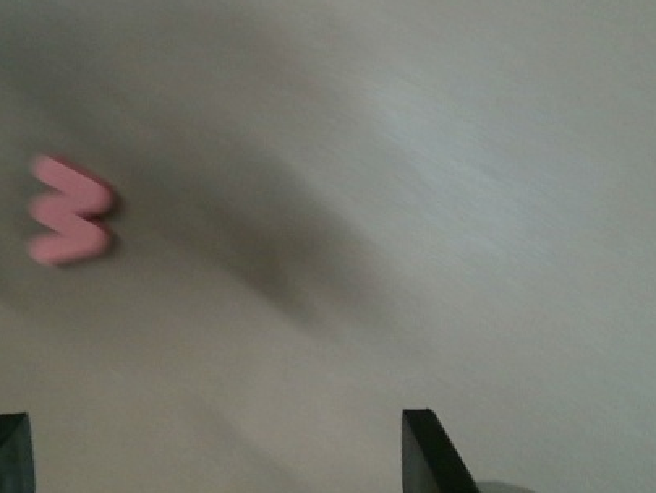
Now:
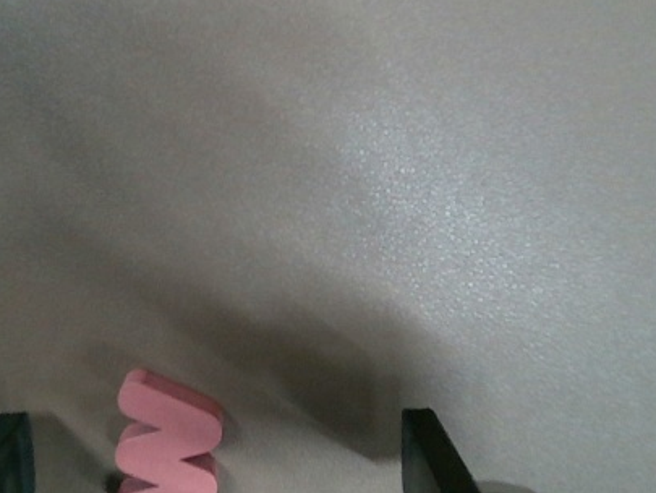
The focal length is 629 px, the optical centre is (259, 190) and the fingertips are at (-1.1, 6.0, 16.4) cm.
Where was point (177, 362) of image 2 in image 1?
[86, 157]
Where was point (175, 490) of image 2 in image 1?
[71, 235]
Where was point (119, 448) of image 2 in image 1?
[30, 201]
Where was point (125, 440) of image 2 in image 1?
[36, 196]
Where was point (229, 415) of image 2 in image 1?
[121, 195]
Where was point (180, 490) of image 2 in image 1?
[75, 236]
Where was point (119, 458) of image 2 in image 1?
[33, 210]
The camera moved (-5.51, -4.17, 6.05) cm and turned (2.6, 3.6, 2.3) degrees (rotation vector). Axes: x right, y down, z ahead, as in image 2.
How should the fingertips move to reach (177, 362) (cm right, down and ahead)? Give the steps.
In image 1: (86, 157)
Lens distortion: small
With the camera's turn undone = (86, 157) rotated by (-2.6, -3.6, -2.3) degrees = (42, 193)
Shift in y = 193 - 362 = -169 px
Pixels from centre = 193 - 190 = 3 px
Depth = (focal length * move down - pixels from centre * move ahead) / shift = (629 * (-4.17) - 3 * 6.05) / (-169) = (-2622.93 - 18.15) / (-169) = -2641.08 / (-169) = 15.6 cm
Right of the camera = (x - centre x) * depth / focal length = (177 - 259) * 15.6 / 629 = -2.0 cm
Down from the camera = (y - centre y) * depth / focal length = (362 - 190) * 15.6 / 629 = 4.3 cm
Offset = (right, down, depth) - fingertips = (-2.0, 4.3, 15.6) - (-1.1, 6.0, 16.4) = (-0.9, -1.7, -0.8) cm
Would the fingertips close on that exact spot? maybe
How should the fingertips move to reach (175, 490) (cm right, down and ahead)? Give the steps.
In image 1: (71, 235)
Lens distortion: small
With the camera's turn undone = (71, 235) rotated by (-2.6, -3.6, -2.3) degrees = (29, 274)
Shift in y = 274 - 490 = -216 px
Pixels from centre = 274 - 190 = 84 px
Depth = (focal length * move down - pixels from centre * move ahead) / shift = (629 * (-4.17) - 84 * 6.05) / (-216) = (-2622.93 - 508.2) / (-216) = -3131.13 / (-216) = 14.5 cm
Right of the camera = (x - centre x) * depth / focal length = (175 - 259) * 14.5 / 629 = -1.9 cm
Down from the camera = (y - centre y) * depth / focal length = (490 - 190) * 14.5 / 629 = 6.9 cm
Offset = (right, down, depth) - fingertips = (-1.9, 6.9, 14.5) - (-1.1, 6.0, 16.4) = (-0.8, 0.9, -1.9) cm
Would the fingertips close on that exact spot? yes
